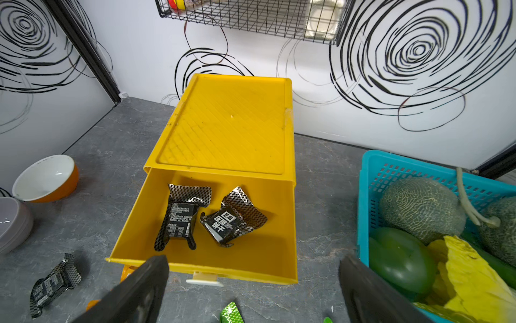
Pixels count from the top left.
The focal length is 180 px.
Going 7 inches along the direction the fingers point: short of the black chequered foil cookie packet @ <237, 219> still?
no
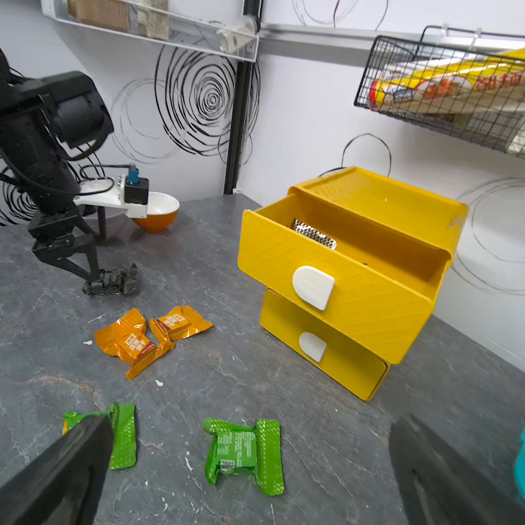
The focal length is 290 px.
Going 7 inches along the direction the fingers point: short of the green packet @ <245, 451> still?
no
